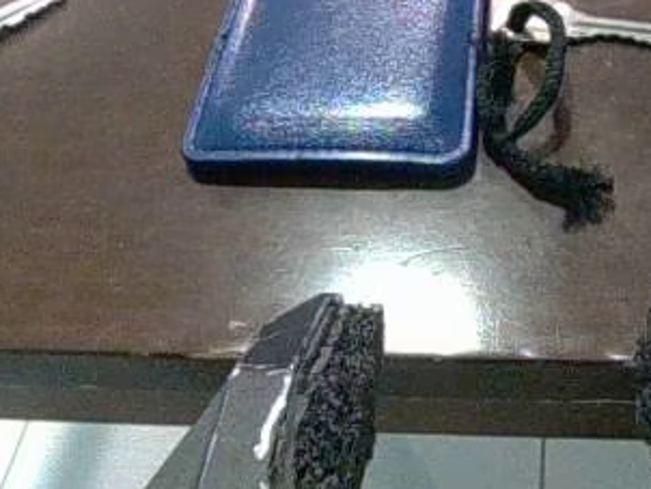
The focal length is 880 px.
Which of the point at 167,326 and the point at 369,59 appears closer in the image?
the point at 167,326

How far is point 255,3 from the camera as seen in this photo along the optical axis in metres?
0.24

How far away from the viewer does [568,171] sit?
19.2cm

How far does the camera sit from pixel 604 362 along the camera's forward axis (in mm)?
169

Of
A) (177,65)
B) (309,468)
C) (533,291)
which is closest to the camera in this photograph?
(309,468)

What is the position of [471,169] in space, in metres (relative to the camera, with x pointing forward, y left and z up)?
(0.204, -0.035, 0.018)

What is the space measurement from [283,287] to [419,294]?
30 mm

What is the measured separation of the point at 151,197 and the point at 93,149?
0.082 feet

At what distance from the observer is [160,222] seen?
21.0cm

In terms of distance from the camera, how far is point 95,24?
259 mm

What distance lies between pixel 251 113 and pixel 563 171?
0.08 m

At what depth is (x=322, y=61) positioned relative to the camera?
221 millimetres

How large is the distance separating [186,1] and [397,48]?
7.4cm

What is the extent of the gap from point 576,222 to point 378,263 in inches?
1.77

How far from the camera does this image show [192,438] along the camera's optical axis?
8.1 centimetres

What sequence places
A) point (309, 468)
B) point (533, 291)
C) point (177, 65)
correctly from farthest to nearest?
1. point (177, 65)
2. point (533, 291)
3. point (309, 468)

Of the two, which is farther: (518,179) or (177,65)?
(177,65)

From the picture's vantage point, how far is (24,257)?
0.21m

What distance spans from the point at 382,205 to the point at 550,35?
0.199 ft

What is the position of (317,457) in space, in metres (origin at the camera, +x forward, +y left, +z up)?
(0.082, 0.000, -0.020)

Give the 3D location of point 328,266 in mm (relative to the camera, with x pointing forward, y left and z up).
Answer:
(195, -2, -5)

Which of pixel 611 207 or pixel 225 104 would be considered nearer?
pixel 611 207

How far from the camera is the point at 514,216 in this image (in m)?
0.19
